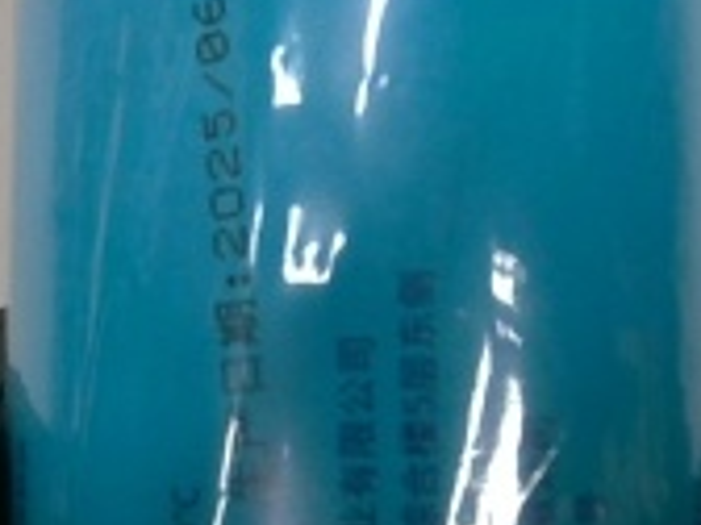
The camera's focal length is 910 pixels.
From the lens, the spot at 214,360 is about 0.06m away.
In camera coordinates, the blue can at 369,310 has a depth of 0.06m.
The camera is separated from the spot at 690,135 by 0.07m.
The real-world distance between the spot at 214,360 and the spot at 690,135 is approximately 0.04m.
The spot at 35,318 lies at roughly 0.06m from the camera.
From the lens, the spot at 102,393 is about 0.06m away.
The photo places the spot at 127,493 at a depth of 0.06m.
